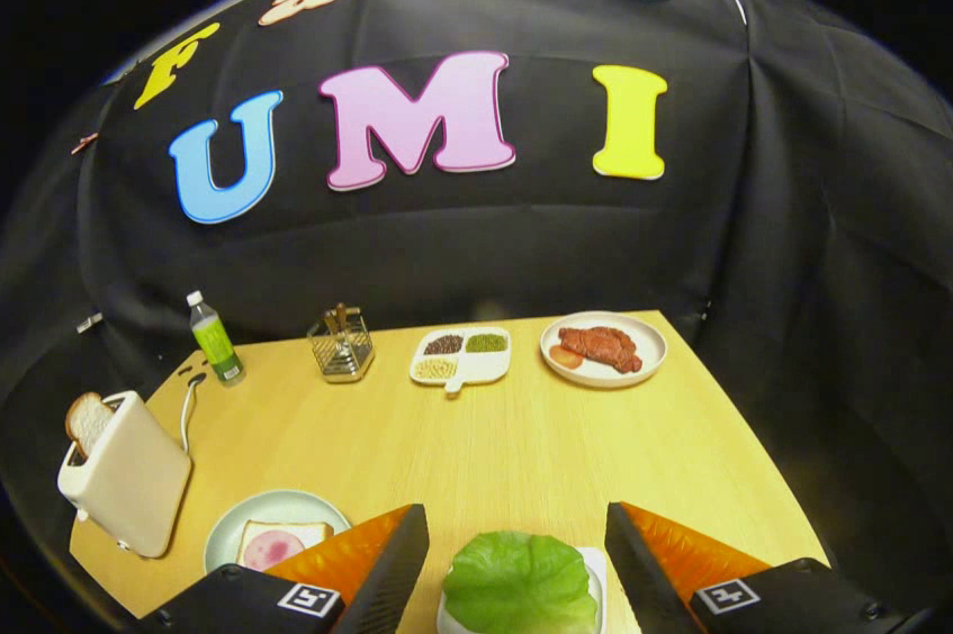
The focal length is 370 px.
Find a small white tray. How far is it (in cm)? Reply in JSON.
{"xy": [481, 365], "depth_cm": 55.3}
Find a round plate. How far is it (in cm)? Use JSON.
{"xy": [595, 373], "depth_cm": 52.1}
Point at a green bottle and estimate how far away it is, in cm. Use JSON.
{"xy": [210, 334], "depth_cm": 50.5}
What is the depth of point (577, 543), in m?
0.305
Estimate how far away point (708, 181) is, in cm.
65.5
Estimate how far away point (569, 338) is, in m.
0.576
